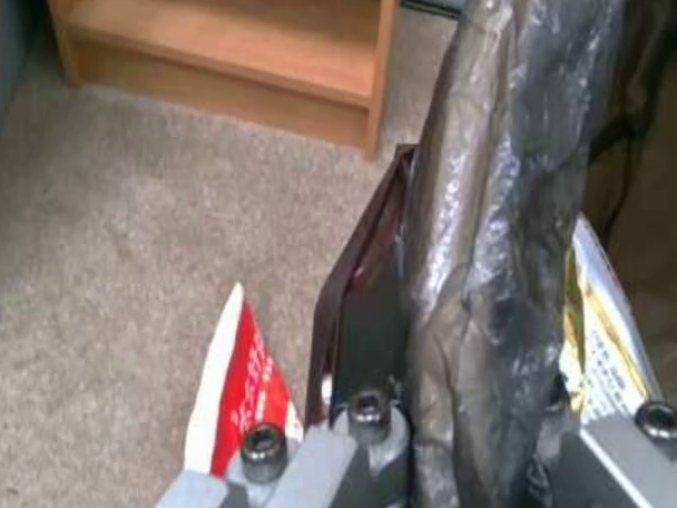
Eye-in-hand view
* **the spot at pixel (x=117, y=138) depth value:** 26in
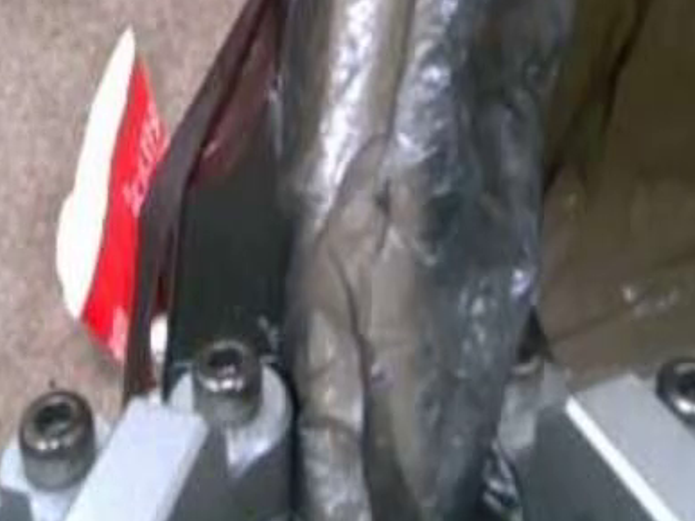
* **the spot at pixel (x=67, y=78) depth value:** 24in
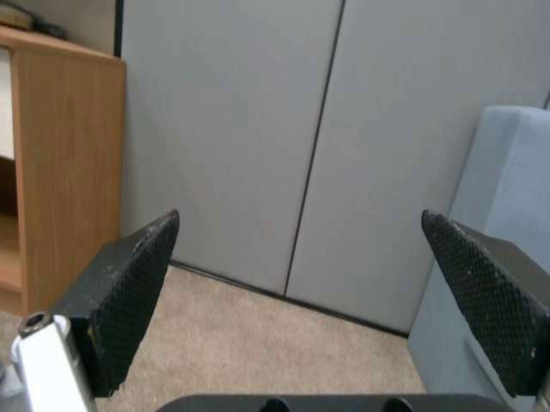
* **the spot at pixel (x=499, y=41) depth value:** 25in
